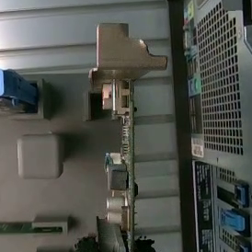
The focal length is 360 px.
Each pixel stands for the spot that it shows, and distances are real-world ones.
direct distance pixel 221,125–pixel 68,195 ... 17.5 centimetres
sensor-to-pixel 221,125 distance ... 29.0 centimetres
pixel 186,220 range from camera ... 37.6 centimetres
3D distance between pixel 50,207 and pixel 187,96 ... 18.1 centimetres
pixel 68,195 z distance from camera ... 37.5 centimetres
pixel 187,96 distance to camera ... 37.3 centimetres
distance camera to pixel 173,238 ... 38.9 centimetres
